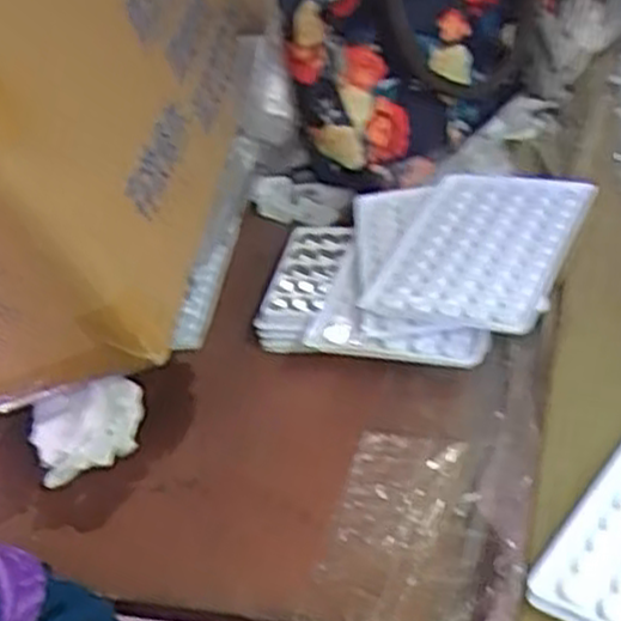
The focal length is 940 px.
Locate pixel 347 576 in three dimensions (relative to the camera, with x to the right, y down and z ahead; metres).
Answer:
(0.016, 0.116, 0.405)

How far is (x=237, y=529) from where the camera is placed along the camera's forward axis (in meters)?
0.446

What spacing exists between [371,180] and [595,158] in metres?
0.136

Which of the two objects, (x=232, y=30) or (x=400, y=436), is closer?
(x=400, y=436)

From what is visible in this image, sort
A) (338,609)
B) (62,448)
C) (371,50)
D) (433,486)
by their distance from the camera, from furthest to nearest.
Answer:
(371,50) > (62,448) > (433,486) > (338,609)

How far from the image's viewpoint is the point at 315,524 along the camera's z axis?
17.23 inches

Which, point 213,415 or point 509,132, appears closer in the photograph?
point 213,415

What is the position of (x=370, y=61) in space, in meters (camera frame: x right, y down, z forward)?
(0.037, -0.150, 0.579)

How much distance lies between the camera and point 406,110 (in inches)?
23.49

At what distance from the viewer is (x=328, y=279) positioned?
0.544 m

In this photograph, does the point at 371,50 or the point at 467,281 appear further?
the point at 371,50

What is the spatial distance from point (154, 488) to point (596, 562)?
0.229 metres

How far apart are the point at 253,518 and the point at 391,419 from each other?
8.7cm

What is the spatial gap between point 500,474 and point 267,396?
0.479 ft

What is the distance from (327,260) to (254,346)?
66mm

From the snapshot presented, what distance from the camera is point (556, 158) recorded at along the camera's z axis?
610mm

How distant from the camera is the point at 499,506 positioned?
0.413m

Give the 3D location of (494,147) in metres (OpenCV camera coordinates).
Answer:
(0.124, -0.109, 0.630)

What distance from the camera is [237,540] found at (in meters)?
0.439

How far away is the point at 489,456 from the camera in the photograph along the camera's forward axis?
44.0 centimetres

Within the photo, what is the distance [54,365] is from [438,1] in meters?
0.343

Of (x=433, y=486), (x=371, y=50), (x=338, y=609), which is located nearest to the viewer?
(x=338, y=609)

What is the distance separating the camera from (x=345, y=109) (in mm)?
570
